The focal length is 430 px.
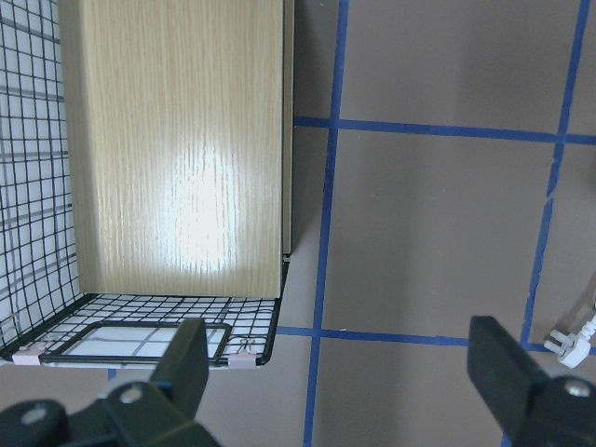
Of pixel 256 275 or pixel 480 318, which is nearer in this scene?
pixel 480 318

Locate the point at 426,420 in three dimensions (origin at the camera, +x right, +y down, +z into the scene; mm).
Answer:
(145, 230, 500)

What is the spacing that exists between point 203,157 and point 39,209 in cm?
16.1

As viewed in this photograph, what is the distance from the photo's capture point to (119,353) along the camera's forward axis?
347mm

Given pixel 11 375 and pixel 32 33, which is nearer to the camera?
pixel 32 33

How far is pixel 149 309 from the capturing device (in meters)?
0.42

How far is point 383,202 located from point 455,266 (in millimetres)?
109

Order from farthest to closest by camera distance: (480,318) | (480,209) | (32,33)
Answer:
1. (480,209)
2. (32,33)
3. (480,318)

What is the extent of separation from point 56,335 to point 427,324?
375mm

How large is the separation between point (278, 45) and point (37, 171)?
0.25m

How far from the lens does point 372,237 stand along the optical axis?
1.567 feet

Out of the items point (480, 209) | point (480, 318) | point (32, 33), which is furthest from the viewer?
point (480, 209)

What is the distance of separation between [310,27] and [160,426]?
0.44 metres

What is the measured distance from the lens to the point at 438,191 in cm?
47.1

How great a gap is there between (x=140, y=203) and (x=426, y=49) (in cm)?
33.2

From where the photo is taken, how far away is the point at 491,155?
465 millimetres

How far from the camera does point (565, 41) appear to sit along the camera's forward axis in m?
0.45

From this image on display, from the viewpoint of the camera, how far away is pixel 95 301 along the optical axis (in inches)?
17.28

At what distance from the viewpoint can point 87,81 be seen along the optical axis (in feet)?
1.32

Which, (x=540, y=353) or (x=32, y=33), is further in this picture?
(x=540, y=353)

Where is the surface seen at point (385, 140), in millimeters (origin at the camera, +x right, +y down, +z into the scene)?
(89, -89, 465)

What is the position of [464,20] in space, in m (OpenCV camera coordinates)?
(0.170, -0.212, 0.450)

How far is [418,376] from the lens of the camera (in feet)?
1.62
